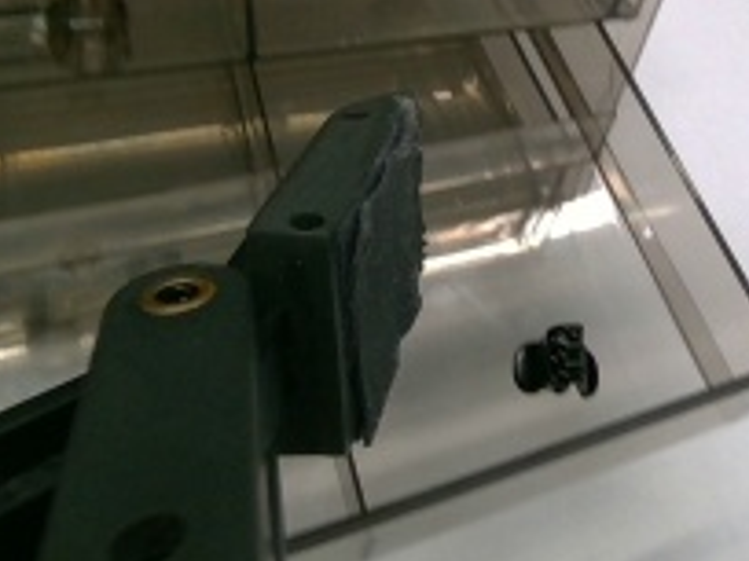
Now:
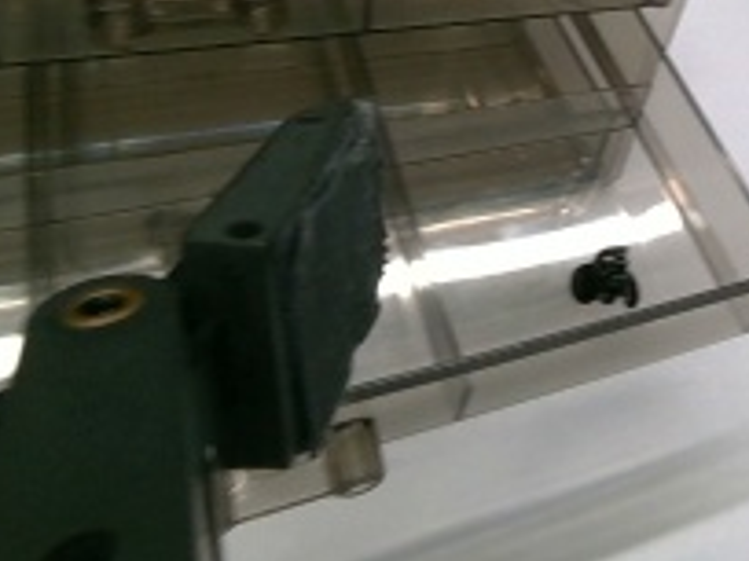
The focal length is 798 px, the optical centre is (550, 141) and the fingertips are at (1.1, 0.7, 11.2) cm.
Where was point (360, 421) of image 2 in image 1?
out of view
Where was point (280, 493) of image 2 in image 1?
out of view
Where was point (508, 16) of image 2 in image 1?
[459, 34]
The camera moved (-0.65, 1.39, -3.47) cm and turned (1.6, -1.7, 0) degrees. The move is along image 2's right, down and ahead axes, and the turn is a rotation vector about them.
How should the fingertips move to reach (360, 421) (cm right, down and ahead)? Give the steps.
In image 1: out of view, so can't triangulate
Estimated depth ≈ 13.9 cm
Right of the camera = (x - centre x) * depth / focal length = (360 - 550) * 13.9 / 798 = -3.3 cm
Down from the camera = (y - centre y) * depth / focal length = (421 - 141) * 13.9 / 798 = 4.9 cm
Offset = (right, down, depth) - fingertips = (-3.3, 4.9, 13.9) - (1.1, 0.7, 11.2) = (-4.4, 4.2, 2.7) cm
Would the fingertips close on that exact spot? no
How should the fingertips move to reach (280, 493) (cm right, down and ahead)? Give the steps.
In image 1: out of view, so can't triangulate
Estimated depth ≈ 12.7 cm
Right of the camera = (x - centre x) * depth / focal length = (280 - 550) * 12.7 / 798 = -4.3 cm
Down from the camera = (y - centre y) * depth / focal length = (493 - 141) * 12.7 / 798 = 5.6 cm
Offset = (right, down, depth) - fingertips = (-4.3, 5.6, 12.7) - (1.1, 0.7, 11.2) = (-5.4, 4.9, 1.5) cm
Would the fingertips close on that exact spot? no
